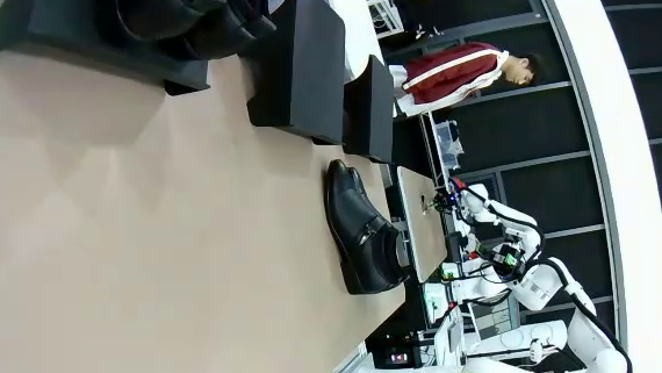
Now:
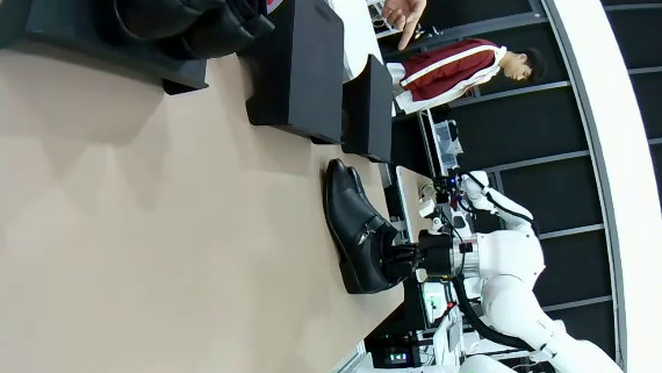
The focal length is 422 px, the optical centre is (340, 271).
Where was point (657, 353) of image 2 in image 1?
[658, 353]
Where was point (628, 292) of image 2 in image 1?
[629, 292]
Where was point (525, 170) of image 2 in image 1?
[526, 169]
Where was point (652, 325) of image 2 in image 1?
[652, 326]
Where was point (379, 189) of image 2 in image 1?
[380, 190]
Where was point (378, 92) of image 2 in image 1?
[379, 92]
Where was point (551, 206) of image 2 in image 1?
[552, 206]
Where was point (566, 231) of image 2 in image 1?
[567, 231]
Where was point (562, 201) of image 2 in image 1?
[563, 201]
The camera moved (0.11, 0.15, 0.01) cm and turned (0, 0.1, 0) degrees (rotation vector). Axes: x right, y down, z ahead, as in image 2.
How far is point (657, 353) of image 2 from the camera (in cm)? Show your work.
In image 1: (658, 353)
Lens distortion: too large to triangulate
Depth by eye ≈ 374.6 cm
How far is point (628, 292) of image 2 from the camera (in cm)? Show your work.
In image 1: (629, 292)
Lens distortion: too large to triangulate
Depth by eye ≈ 382.4 cm
